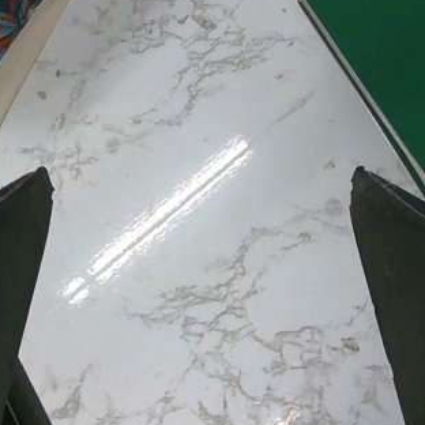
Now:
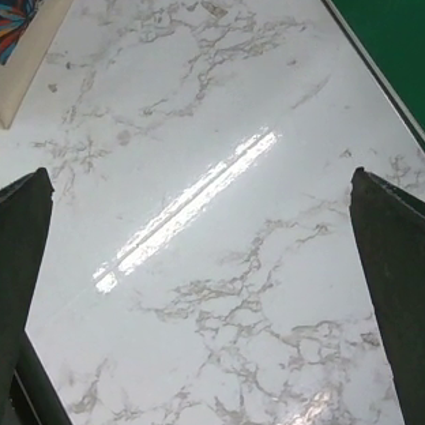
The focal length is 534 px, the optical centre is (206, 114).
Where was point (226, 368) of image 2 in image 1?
[210, 373]
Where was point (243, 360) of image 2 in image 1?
[226, 364]
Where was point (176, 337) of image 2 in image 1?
[161, 342]
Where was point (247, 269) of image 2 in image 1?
[232, 275]
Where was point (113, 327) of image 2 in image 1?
[98, 332]
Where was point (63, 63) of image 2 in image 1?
[53, 70]
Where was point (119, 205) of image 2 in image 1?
[106, 211]
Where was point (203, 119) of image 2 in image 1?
[192, 128]
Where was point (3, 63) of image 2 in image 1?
out of view
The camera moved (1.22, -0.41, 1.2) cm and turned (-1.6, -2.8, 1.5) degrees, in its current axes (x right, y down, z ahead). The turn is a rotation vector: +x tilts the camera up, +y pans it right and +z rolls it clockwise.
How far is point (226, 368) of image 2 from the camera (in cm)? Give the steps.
Match in image 1: (210, 373)
Lens distortion: small
With the camera's turn undone = (210, 373) rotated by (1.6, 2.8, -1.5) degrees = (242, 355)
Parallax in x = 242 - 226 = 16 px
Pixels from centre = 242 - 206 = 36 px
Depth = (focal length * move right - pixels from centre * move ahead) / parallax = (534 * 1.22 - 36 * 1.2) / 16 = (651.48 - 43.2) / 16 = 608.28 / 16 = 38.0 cm
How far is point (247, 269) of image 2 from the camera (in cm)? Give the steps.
Match in image 1: (232, 275)
Lens distortion: small
With the camera's turn undone = (232, 275) rotated by (1.6, 2.8, -1.5) degrees = (262, 258)
Parallax in x = 262 - 247 = 15 px
Pixels from centre = 262 - 206 = 56 px
Depth = (focal length * move right - pixels from centre * move ahead) / parallax = (534 * 1.22 - 56 * 1.2) / 15 = (651.48 - 67.2) / 15 = 584.28 / 15 = 39.0 cm
